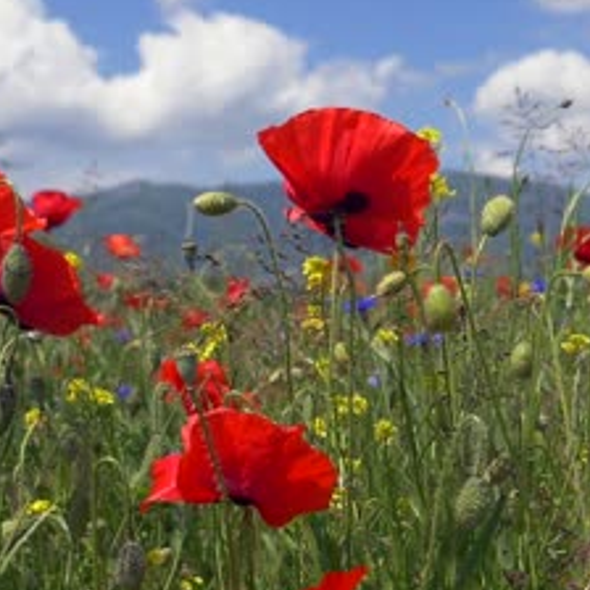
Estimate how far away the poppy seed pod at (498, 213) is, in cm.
59.4
